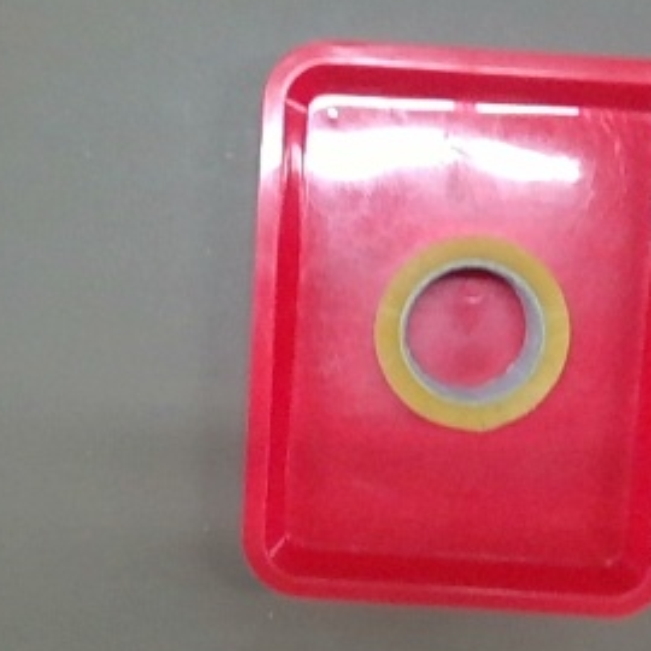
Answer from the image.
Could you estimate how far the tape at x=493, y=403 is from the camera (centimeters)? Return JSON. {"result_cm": 55.0}
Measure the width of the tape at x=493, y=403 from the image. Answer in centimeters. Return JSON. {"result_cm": 11.4}
